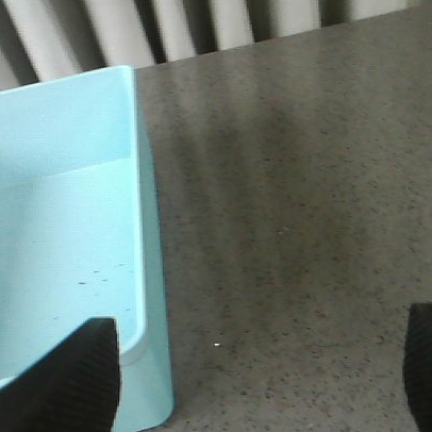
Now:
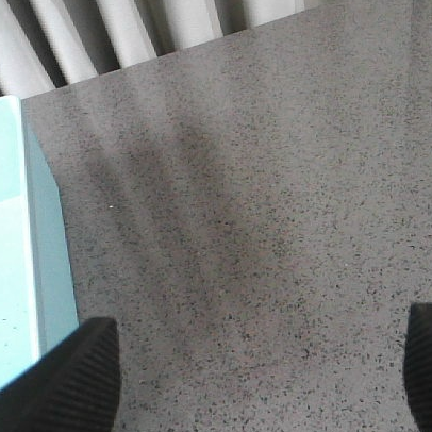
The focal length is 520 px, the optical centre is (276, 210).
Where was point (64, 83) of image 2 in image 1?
[164, 60]
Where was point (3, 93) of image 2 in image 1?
[107, 63]
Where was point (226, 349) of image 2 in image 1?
[301, 325]
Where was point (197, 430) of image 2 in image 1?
[269, 397]
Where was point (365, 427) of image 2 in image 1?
out of view
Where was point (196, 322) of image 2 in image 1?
[274, 297]
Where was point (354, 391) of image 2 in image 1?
hidden
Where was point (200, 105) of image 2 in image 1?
[292, 92]
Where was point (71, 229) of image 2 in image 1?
[163, 195]
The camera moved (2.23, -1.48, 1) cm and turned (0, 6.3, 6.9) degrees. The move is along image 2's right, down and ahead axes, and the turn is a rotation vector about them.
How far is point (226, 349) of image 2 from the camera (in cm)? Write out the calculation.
In image 1: (301, 325)
Lens distortion: small
Corrected for the turn = (301, 325) rotated by (0, -6.3, -6.9) degrees = (258, 325)
Shift in x = 258 - 226 = 32 px
Pixels from centre = 258 - 276 = -18 px
Depth = (focal length * move right - pixels from centre * move ahead) / shift = (520 * 2.23 - (-18) * 1) / 32 = (1159.6 - (-18)) / 32 = 1177.6 / 32 = 36.8 cm
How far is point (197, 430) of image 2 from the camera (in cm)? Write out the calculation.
In image 1: (269, 397)
Lens distortion: small
Corrected for the turn = (269, 397) rotated by (0, -6.3, -6.9) degrees = (234, 401)
Shift in x = 234 - 197 = 37 px
Pixels from centre = 234 - 276 = -42 px
Depth = (focal length * move right - pixels from centre * move ahead) / shift = (520 * 2.23 - (-42) * 1) / 37 = (1159.6 - (-42)) / 37 = 1201.6 / 37 = 32.5 cm
